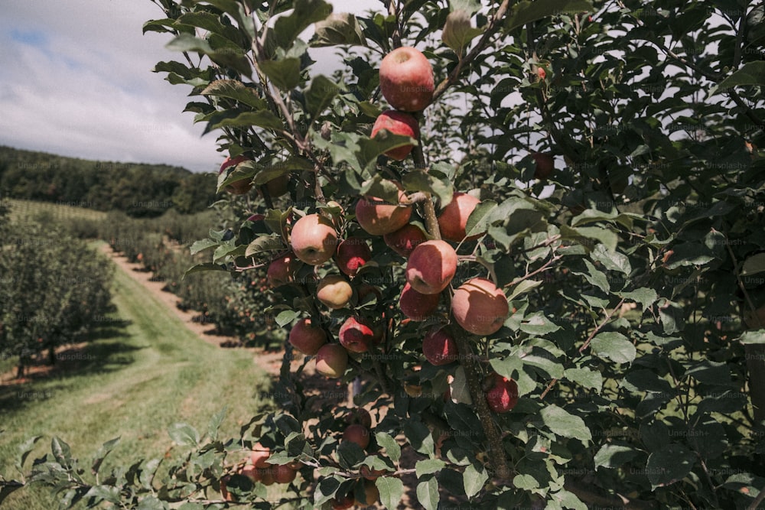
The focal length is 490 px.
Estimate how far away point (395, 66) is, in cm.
61.8
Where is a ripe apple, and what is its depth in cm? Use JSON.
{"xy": [407, 79], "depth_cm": 61.1}
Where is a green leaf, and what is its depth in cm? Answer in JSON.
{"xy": [243, 120], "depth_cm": 56.6}
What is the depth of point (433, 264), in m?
0.590
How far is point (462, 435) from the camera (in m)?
0.761
